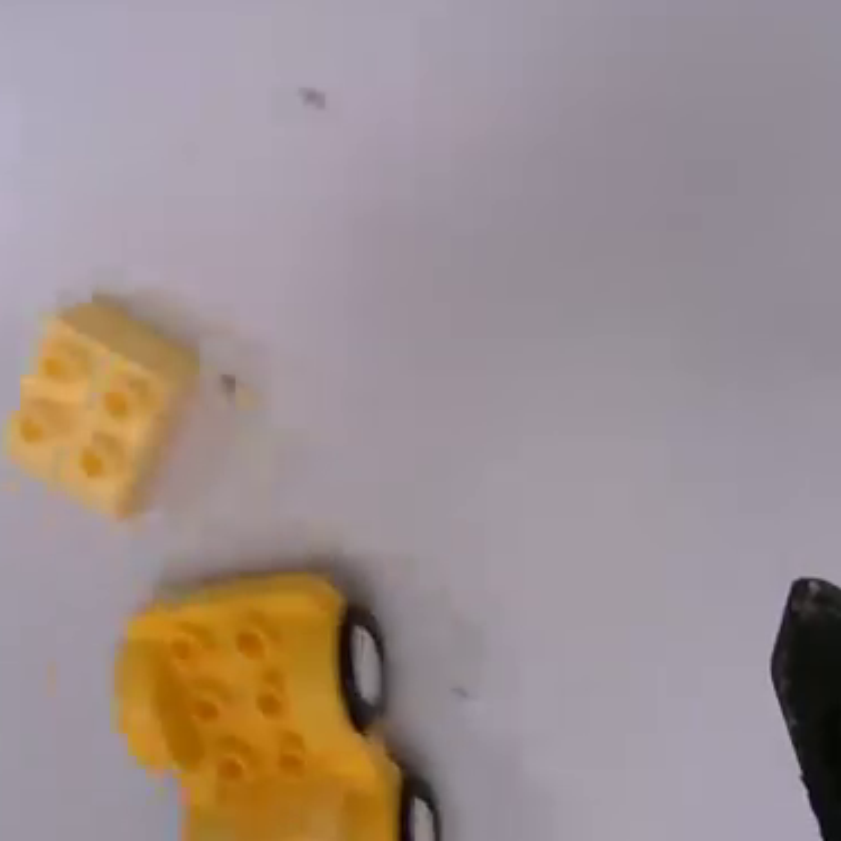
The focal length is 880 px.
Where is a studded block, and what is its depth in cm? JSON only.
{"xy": [99, 407], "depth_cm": 19.0}
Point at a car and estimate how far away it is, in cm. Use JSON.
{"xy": [261, 707], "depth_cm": 19.6}
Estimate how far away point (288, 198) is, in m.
0.191
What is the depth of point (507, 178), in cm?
18.0
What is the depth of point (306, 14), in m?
0.181
